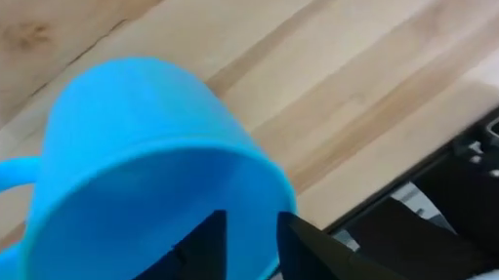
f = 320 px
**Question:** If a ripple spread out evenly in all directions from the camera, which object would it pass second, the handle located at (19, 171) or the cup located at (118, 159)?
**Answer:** the handle

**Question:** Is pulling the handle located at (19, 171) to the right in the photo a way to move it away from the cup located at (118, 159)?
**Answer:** no

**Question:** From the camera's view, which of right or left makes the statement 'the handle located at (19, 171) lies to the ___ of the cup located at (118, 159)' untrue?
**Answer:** right

